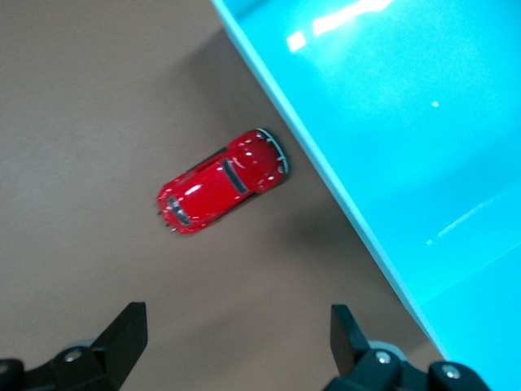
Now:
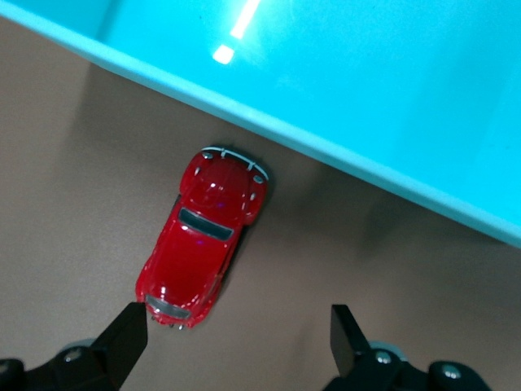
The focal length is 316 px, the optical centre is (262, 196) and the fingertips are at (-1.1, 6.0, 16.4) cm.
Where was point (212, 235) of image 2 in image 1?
[234, 185]
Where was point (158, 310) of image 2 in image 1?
[170, 208]
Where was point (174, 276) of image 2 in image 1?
[194, 195]
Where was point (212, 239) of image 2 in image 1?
[233, 188]
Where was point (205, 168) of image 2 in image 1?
[254, 142]
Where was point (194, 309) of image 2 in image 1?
[193, 223]
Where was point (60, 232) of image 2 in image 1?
[134, 122]
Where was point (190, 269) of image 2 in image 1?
[206, 197]
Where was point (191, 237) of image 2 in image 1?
[220, 179]
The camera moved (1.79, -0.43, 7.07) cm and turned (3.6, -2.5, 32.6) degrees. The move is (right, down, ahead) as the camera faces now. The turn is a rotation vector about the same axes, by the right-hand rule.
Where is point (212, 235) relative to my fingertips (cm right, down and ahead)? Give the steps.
In image 1: (234, 185)
Lens distortion: small
With the camera's turn undone = (234, 185) rotated by (-3.6, 2.5, -32.6) degrees = (251, 217)
Parallax in x = 251 − 212 = 39 px
Pixels from centre = 251 − 262 = -11 px
Depth = (focal length × move right − pixels from centre × move ahead) ÷ parallax = (316 × 1.79 − (-11) × 7.07) ÷ 39 = (565.64 − (-77.77)) ÷ 39 = 643.41 ÷ 39 = 16.5 cm
Right of the camera = (x − centre x) × depth ÷ focal length = (212 − 262) × 16.5 ÷ 316 = -2.6 cm
Down from the camera = (y − centre y) × depth ÷ focal length = (235 − 196) × 16.5 ÷ 316 = 2.0 cm
Offset = (right, down, depth) − fingertips = (-2.6, 2.0, 16.5) − (-1.1, 6.0, 16.4) = (-1.5, -4.0, 0.1) cm
Between the fingers? no
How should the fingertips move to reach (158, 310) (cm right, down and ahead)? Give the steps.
In image 1: (170, 208)
Lens distortion: small
With the camera's turn undone = (170, 208) rotated by (-3.6, 2.5, -32.6) degrees = (210, 271)
Parallax in x = 210 − 158 = 52 px
Pixels from centre = 210 − 262 = -52 px
Depth = (focal length × move right − pixels from centre × move ahead) ÷ parallax = (316 × 1.79 − (-52) × 7.07) ÷ 52 = (565.64 − (-367.64)) ÷ 52 = 933.28 ÷ 52 = 17.9 cm
Right of the camera = (x − centre x) × depth ÷ focal length = (158 − 262) × 17.9 ÷ 316 = -5.9 cm
Down from the camera = (y − centre y) × depth ÷ focal length = (310 − 196) × 17.9 ÷ 316 = 6.5 cm
Offset = (right, down, depth) − fingertips = (-5.9, 6.5, 17.9) − (-1.1, 6.0, 16.4) = (-4.8, 0.5, 1.5) cm
Between the fingers? no
